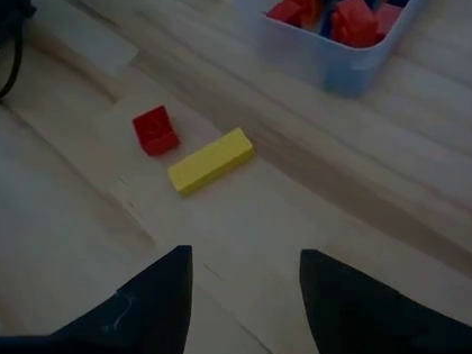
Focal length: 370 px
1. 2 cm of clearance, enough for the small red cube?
No
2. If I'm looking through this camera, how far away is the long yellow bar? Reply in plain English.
About 30.2 cm.
